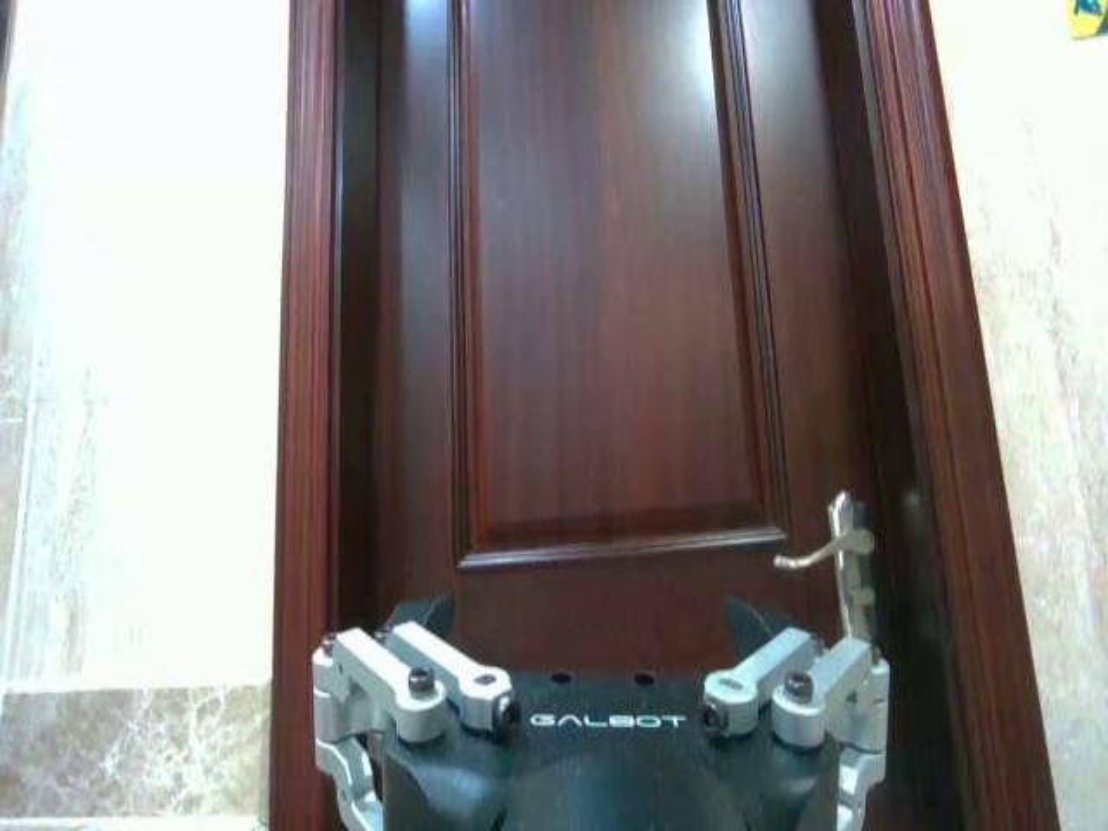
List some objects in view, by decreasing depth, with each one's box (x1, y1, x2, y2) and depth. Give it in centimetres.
- brown wooden door: [370, 0, 874, 670], 80.6 cm
- silver door handle: [774, 492, 876, 642], 71.0 cm

